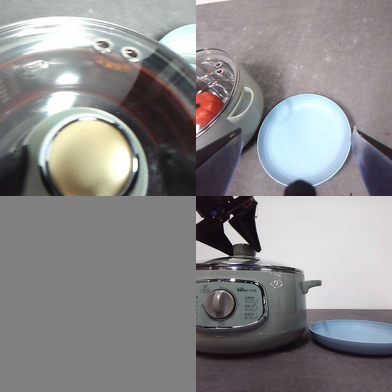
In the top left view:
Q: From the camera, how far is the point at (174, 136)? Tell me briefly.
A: Around 21.5 centimeters.
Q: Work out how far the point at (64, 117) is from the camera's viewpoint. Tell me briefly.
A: Approximately 12.6 centimeters.
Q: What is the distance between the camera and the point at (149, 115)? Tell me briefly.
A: Roughly 22.4 centimeters from the viewpoint.
